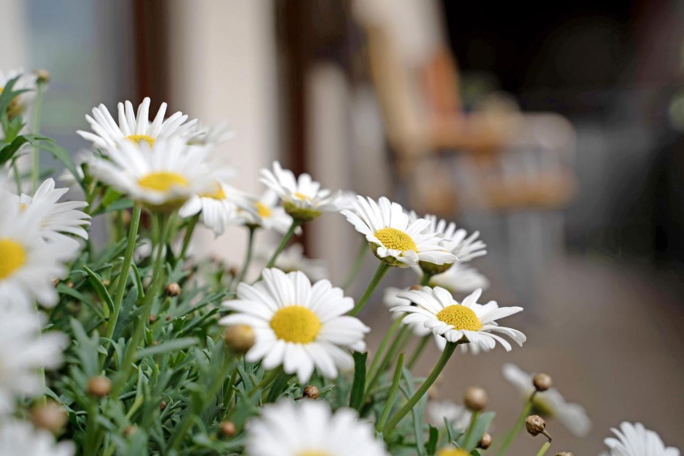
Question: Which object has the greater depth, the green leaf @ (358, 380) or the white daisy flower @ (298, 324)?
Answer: green leaf

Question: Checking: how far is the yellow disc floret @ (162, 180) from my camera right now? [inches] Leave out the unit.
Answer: 8.9

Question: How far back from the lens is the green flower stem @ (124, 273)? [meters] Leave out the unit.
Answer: 0.263

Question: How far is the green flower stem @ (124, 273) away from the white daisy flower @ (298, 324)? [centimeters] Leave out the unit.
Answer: 6.0

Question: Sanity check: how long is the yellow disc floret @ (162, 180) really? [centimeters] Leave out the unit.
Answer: 1.2

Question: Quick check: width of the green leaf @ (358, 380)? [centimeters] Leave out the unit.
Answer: 0.4

